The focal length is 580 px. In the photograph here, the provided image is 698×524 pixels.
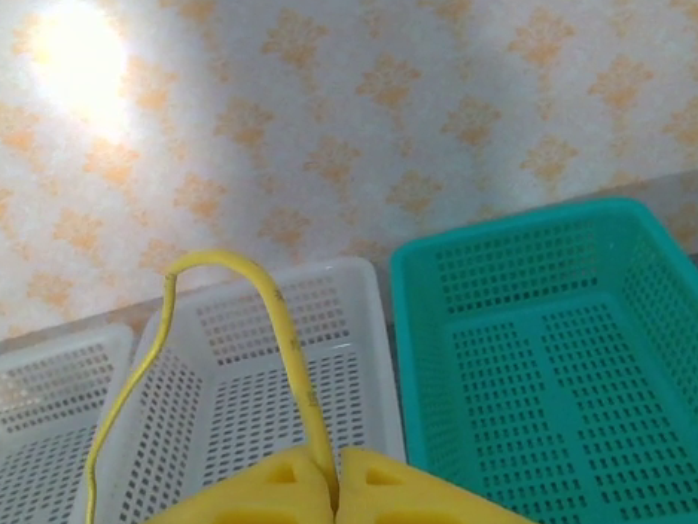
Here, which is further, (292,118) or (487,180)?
(487,180)

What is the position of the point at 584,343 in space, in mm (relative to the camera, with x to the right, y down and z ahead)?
(241, 83, 597)

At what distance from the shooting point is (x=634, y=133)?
584mm

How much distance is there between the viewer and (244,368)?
0.69 m

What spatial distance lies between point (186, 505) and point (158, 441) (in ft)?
1.78

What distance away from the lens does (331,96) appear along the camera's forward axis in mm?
548

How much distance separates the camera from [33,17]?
1.618 ft

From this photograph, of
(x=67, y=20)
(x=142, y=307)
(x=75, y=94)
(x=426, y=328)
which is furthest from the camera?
(x=142, y=307)

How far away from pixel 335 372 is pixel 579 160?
34.5 centimetres

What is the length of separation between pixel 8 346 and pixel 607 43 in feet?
2.45

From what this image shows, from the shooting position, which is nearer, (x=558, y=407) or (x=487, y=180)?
(x=558, y=407)

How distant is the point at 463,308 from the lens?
660 millimetres

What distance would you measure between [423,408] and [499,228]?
0.23 m

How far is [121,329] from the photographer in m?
0.65

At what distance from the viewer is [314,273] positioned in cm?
64.7

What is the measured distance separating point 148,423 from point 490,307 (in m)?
0.38

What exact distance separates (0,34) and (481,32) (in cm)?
42.4

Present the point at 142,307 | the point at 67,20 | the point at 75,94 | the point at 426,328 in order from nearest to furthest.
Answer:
the point at 67,20, the point at 75,94, the point at 426,328, the point at 142,307

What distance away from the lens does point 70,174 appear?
0.58 metres

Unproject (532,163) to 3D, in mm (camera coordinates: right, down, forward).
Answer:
(188, -102, 599)

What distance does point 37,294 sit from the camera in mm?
667

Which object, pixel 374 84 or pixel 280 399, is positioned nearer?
pixel 374 84

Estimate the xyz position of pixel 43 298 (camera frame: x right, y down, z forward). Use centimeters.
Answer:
(-35.6, 4.3, 67.2)
